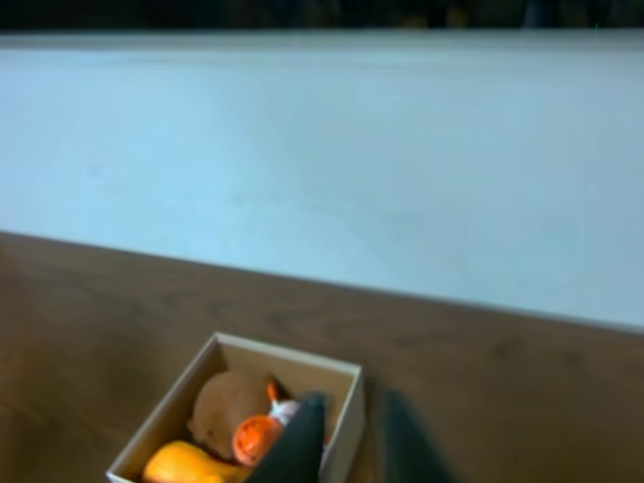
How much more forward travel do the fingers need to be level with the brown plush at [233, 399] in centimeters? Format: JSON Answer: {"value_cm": 31.7}
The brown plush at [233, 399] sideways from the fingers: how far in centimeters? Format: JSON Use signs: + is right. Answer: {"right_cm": -12.9}
